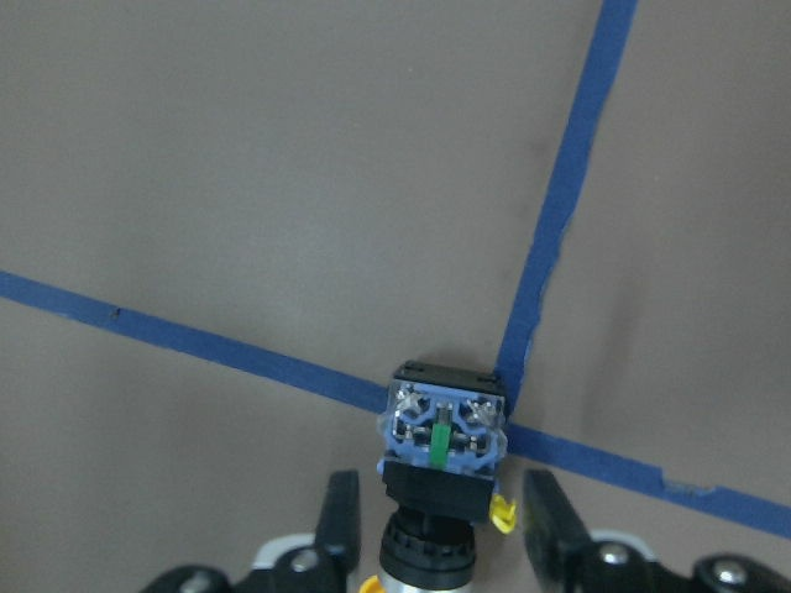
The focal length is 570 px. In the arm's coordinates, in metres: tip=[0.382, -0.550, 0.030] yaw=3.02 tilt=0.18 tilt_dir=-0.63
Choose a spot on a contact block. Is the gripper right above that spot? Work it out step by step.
Contact block: at (443, 434)
Going straight down, the gripper lands at: (441, 503)
Offset right in the picture ≈ 0.001 m
Offset up in the picture ≈ 0.020 m
Picture right, in the arm's axes = (cos(yaw), sin(yaw)) = (cos(3.02), sin(3.02)) = (-0.993, 0.121)
Picture up, in the arm's axes = (-sin(yaw), cos(yaw)) = (-0.121, -0.993)
Move = offset right × picture right + offset up × picture up = 0.001 × (-0.993, 0.121) + 0.020 × (-0.121, -0.993) = (-0.003, -0.020) m
New position = tip + move = (0.382, -0.550) + (-0.003, -0.020) = (0.379, -0.570) m
Length of the move = √((-0.003)² + (-0.020)²) = 0.02022 m
Lined up (within 0.02 m)? 0.02022 ≥ 0.02, so no
